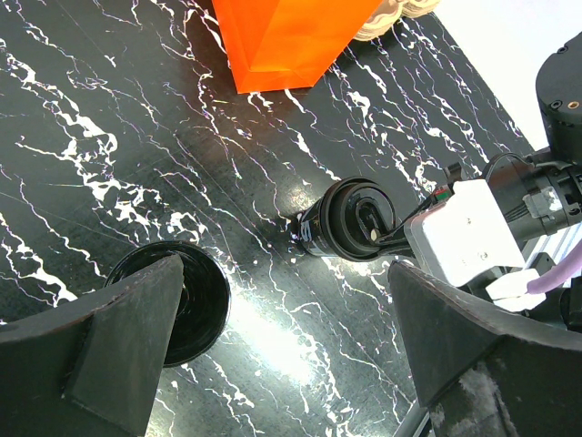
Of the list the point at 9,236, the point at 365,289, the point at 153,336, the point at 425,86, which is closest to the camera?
the point at 153,336

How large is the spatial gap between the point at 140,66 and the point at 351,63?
0.978 feet

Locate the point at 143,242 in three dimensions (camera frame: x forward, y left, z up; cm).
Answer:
(38.1, 16.1, -2.2)

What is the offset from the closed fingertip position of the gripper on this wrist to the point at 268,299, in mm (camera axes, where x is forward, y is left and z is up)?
(274, 26, -74)

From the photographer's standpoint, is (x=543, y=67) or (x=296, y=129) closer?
(x=543, y=67)

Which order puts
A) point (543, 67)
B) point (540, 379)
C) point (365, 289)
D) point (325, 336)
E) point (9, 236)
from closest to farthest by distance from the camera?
point (540, 379) → point (543, 67) → point (9, 236) → point (325, 336) → point (365, 289)

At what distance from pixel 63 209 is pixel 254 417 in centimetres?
30.1

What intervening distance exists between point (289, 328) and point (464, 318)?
357 mm

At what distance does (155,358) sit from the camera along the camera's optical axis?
119mm

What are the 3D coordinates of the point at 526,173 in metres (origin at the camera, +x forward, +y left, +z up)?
(0.237, -0.159, 0.033)

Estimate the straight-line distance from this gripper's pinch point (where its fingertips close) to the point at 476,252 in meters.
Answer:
0.107

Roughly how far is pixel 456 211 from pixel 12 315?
38.7cm

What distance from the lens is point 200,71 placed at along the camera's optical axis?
1.439 feet

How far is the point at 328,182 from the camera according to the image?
0.481 meters

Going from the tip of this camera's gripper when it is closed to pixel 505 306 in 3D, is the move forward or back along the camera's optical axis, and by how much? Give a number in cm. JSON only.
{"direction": "forward", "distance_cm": 2.9}

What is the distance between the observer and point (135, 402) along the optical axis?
10.3 centimetres

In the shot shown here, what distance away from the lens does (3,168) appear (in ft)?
1.128

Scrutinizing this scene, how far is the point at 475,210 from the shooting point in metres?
0.190

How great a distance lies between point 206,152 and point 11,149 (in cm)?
19.3

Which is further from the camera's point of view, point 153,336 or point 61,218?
point 61,218

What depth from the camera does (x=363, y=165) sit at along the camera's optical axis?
0.508m

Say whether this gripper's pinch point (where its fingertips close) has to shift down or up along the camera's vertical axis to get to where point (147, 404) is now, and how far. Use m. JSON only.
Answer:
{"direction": "down", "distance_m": 0.040}

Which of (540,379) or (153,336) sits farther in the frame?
(153,336)

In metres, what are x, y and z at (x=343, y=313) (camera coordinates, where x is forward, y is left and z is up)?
(0.457, -0.066, -0.118)

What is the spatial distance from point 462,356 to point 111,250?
0.363 meters

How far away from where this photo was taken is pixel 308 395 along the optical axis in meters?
0.422

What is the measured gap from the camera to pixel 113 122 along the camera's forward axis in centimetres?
39.0
